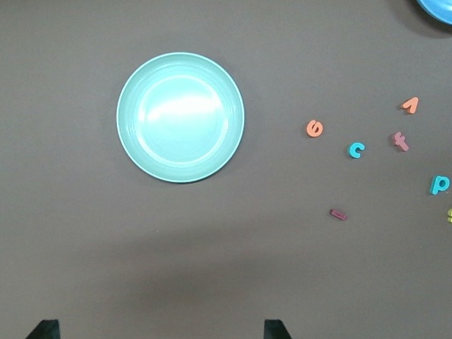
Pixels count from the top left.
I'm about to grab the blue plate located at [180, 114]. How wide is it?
About 19.6 centimeters
